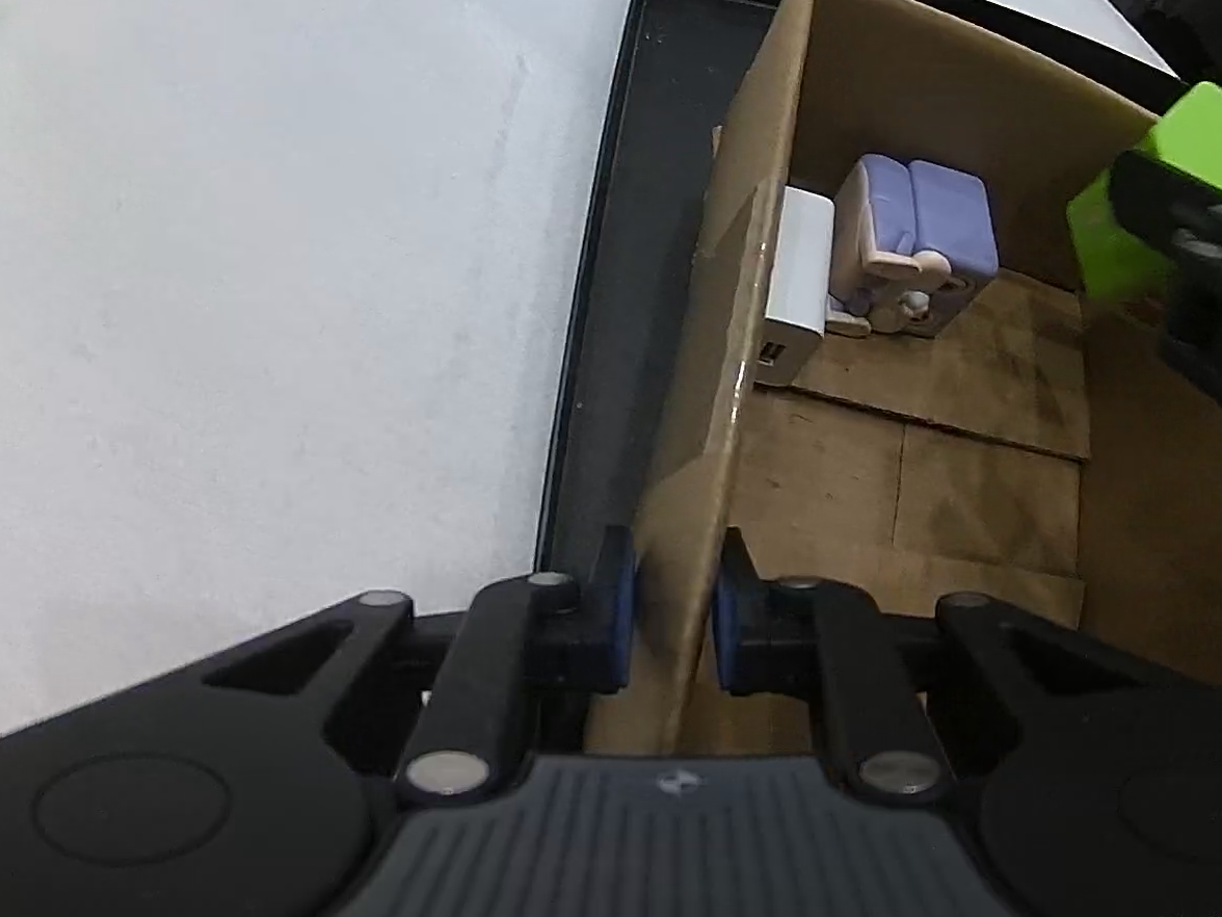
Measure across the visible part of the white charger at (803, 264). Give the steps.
Physical span ≈ 5.5 cm
Opposite edges: (785, 386), (814, 193)
Apparent span = √((814 − 785)² + (386 − 193)²) = 195 px
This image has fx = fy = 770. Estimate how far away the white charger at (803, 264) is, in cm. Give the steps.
Distance from the camera = focal length × physical span ÷ apparent span = 770 × 5.5 ÷ 195 = 21.7 cm
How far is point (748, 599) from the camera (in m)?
0.107
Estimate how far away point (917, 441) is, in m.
0.232
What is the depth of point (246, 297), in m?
0.214
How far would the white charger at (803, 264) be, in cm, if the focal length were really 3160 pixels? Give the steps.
Distance from the camera = focal length × physical span ÷ apparent span = 3160 × 5.5 ÷ 195 = 89.1 cm
